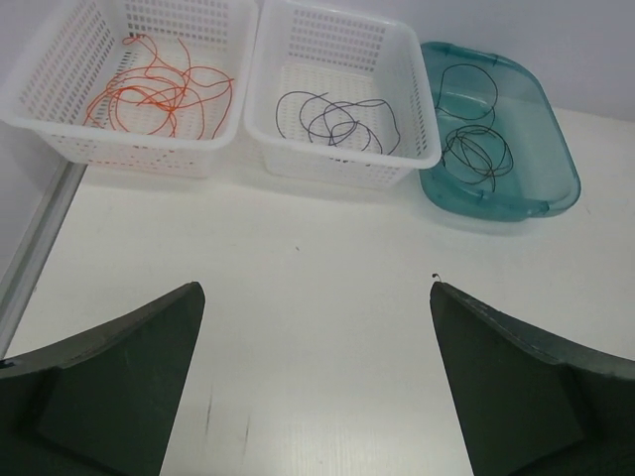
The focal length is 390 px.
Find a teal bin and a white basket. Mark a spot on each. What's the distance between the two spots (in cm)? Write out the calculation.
Teal bin: pixel (506, 169), depth ≈ 69.1 cm
White basket: pixel (316, 49), depth ≈ 70.7 cm
Gap in the image plane ≈ 40.6 cm
Depth gap = 70.7 − 69.1 = 1.6 cm
Straight-line distance = √(gap in the image plane² + depth gap²) = √(40.6² + 1.6²) = 40.6 cm
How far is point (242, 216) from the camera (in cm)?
53.3
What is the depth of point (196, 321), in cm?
14.2
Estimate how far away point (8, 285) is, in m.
0.442
